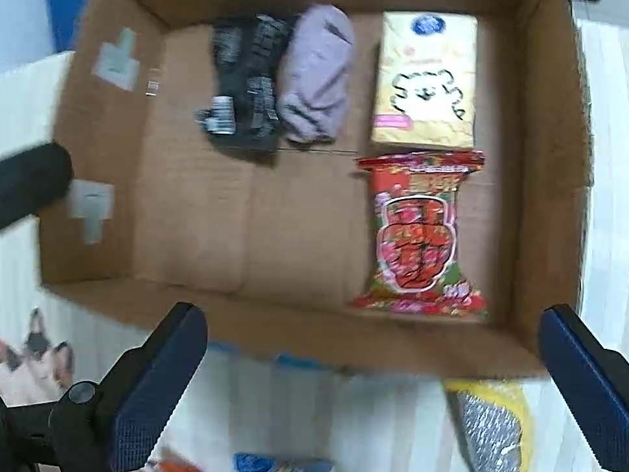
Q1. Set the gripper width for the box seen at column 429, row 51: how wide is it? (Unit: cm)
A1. 6.2 centimeters.

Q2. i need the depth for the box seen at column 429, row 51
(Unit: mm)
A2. 244 millimeters.

